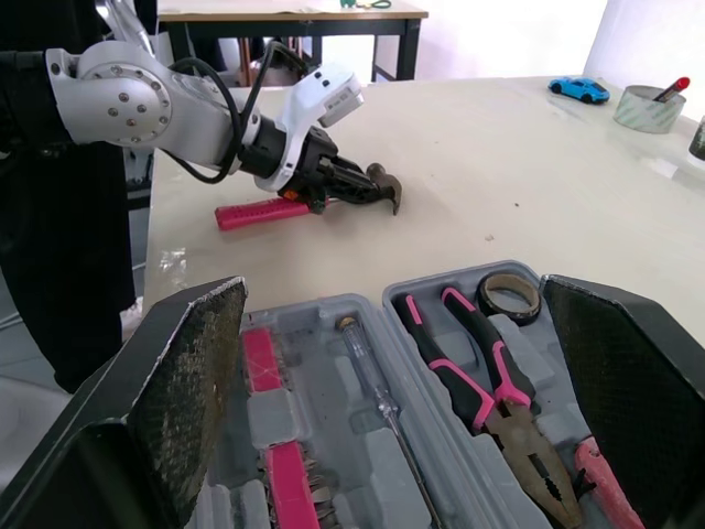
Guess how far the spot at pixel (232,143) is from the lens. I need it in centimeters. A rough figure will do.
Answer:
32 cm.
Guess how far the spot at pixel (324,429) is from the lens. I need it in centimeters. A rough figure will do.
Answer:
23 cm.
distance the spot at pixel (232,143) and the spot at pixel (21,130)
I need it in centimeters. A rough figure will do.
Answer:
13 cm.
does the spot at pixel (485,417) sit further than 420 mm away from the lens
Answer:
No.
